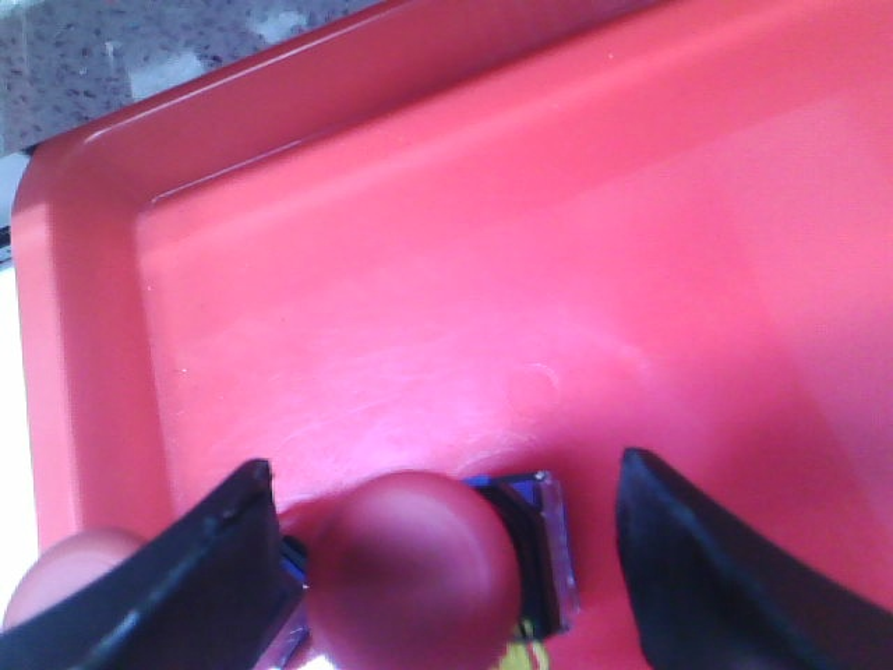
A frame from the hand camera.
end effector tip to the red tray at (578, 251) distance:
0.110 metres
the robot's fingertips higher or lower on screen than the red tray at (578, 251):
lower
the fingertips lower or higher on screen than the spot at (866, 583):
higher
